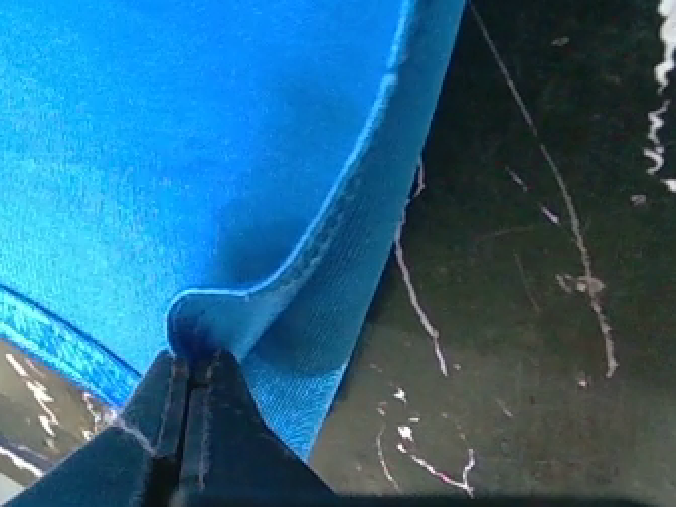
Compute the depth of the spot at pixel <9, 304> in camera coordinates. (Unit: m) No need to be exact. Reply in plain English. The spot at pixel <9, 304> has a depth from the camera of 0.18 meters.
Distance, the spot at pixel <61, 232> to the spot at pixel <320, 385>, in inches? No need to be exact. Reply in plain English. The spot at pixel <320, 385> lies at a distance from the spot at pixel <61, 232> of about 2 inches.
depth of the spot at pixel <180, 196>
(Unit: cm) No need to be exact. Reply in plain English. The spot at pixel <180, 196> is at a depth of 14 centimeters.
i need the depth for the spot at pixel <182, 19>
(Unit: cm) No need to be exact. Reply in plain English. The estimated depth of the spot at pixel <182, 19> from the camera is 11 centimeters.
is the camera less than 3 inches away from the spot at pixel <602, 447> No
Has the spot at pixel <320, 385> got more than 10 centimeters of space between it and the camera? Yes
